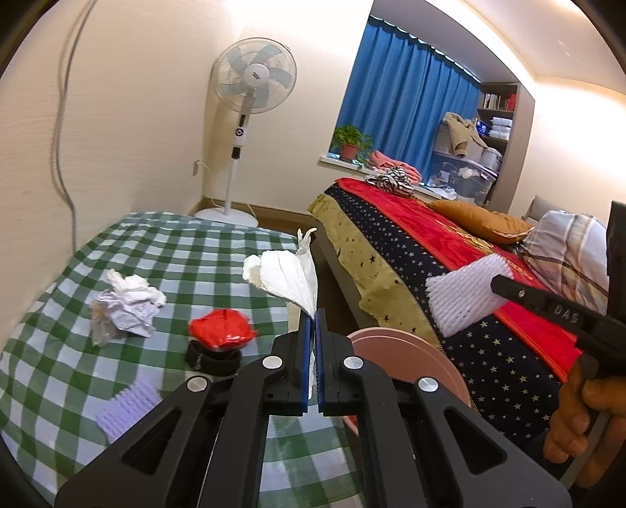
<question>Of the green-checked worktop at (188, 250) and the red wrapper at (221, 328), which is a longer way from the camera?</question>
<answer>green-checked worktop</answer>
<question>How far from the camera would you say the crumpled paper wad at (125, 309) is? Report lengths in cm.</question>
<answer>22.0</answer>
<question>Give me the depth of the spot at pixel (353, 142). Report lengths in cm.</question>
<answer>170.7</answer>
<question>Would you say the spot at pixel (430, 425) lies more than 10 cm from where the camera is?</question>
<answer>no</answer>
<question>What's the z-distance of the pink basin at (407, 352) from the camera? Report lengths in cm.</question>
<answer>40.7</answer>
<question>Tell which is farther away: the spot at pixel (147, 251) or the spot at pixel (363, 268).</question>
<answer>spot at pixel (363, 268)</answer>
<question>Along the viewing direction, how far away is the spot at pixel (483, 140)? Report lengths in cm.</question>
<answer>201.6</answer>
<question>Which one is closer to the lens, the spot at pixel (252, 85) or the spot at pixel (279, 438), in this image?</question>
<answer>spot at pixel (279, 438)</answer>
